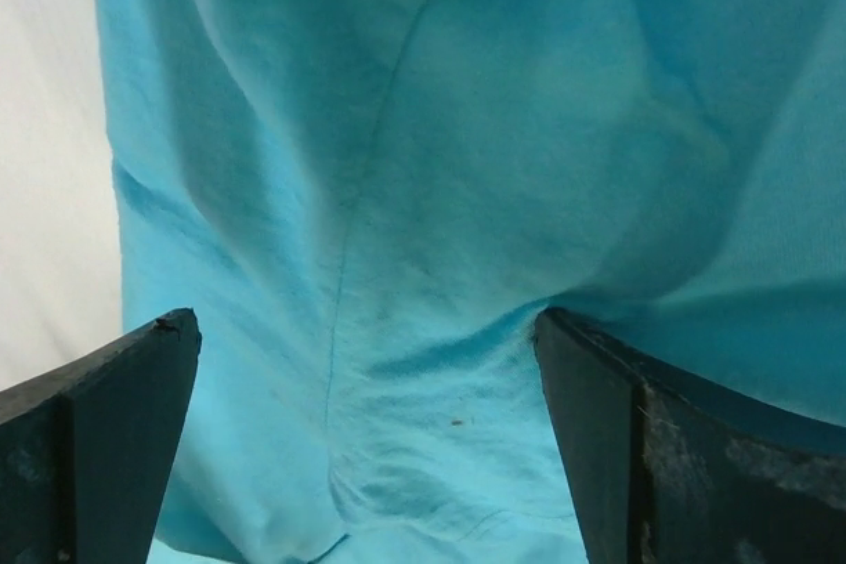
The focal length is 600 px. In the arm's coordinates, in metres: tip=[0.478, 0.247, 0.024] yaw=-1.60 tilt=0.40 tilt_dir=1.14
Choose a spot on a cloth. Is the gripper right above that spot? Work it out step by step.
Cloth: pixel (401, 219)
Spot straight below the gripper: (366, 303)
Error right in the image: about 0.007 m
Error up in the image: about 0.028 m
Image right, in the arm's axes = (cos(yaw), sin(yaw)) = (cos(-1.60), sin(-1.60)) = (-0.029, -1.000)
Image up, in the arm's axes = (-sin(yaw), cos(yaw)) = (1.000, -0.029)
Move = error right * image right + error up * image up = 0.007 * (-0.029, -1.000) + 0.028 * (1.000, -0.029) = (0.028, -0.008) m
Target = tip + move = (0.478, 0.247) + (0.028, -0.008) = (0.506, 0.239) m
Distance to move = sqrt(0.028^2 + (-0.008)^2) = 0.029 m
Lined up (within 0.02 m)? 0.029 >= 0.02, so no
